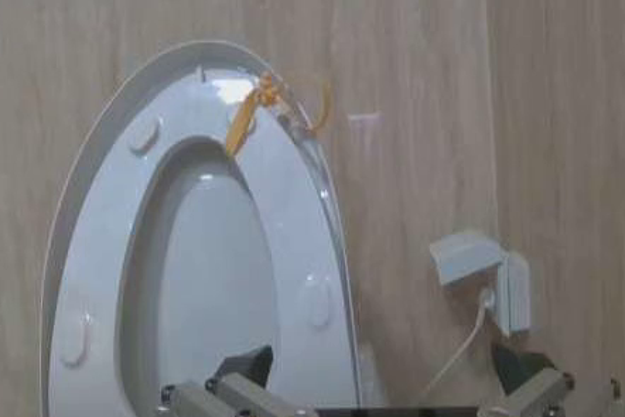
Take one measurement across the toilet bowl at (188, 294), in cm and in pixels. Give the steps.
True span ~ 36.6 cm
Edges: (42, 305), (348, 284)
Span in pixels = sqrt((348 - 42)**2 + (305 - 284)**2) = 307 px
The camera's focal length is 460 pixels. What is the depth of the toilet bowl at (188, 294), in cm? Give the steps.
Distance = focal length * true span / span in pixels = 460 * 36.6 / 307 = 54.8 cm
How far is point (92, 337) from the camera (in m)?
0.54
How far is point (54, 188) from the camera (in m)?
0.87
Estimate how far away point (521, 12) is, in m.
0.71
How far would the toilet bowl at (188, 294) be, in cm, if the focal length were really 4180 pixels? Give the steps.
Distance = focal length * true span / span in pixels = 4180 * 36.6 / 307 = 498.3 cm
